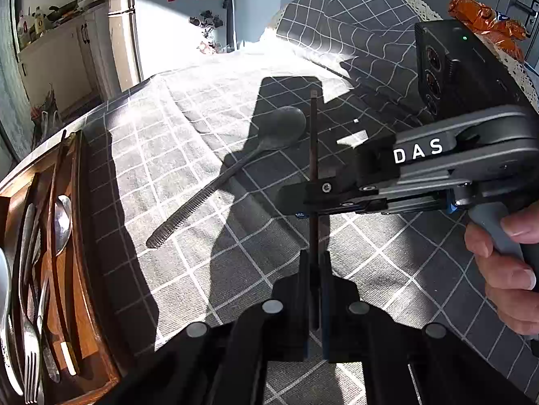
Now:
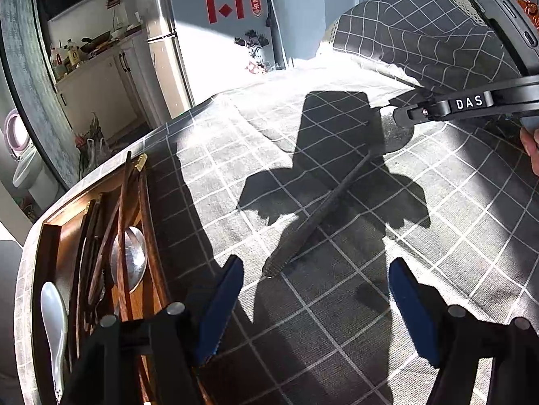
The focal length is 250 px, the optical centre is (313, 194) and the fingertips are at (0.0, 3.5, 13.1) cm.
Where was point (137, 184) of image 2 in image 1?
[71, 160]
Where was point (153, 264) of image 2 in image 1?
[74, 228]
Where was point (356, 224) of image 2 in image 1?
[245, 201]
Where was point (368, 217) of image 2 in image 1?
[257, 196]
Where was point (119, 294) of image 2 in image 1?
[49, 258]
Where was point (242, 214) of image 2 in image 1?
[152, 187]
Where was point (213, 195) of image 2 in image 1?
[132, 170]
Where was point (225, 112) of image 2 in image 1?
[157, 93]
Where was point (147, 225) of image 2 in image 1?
[75, 196]
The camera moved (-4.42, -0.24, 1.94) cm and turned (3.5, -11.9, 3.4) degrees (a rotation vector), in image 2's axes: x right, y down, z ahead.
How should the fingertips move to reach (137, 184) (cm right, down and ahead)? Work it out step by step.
Match in image 1: (71, 160)
Lens distortion: too large to triangulate
Estimated depth ≈ 20.4 cm
Right of the camera ≈ -17.6 cm
Down from the camera ≈ -0.9 cm
Offset = (right, down, depth) − fingertips = (-17.6, -0.9, 20.4) − (0.0, 3.5, 13.1) = (-17.6, -4.4, 7.3) cm
Between the fingers? no
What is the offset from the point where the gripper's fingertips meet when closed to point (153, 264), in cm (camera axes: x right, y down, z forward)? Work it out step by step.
Match in image 1: (74, 228)
Lens distortion: too large to triangulate
Estimated depth ≈ 13.2 cm
Right of the camera ≈ -10.3 cm
Down from the camera ≈ 4.5 cm
Offset = (right, down, depth) − fingertips = (-10.3, 4.5, 13.2) − (0.0, 3.5, 13.1) = (-10.3, 1.0, 0.1) cm
Between the fingers? no
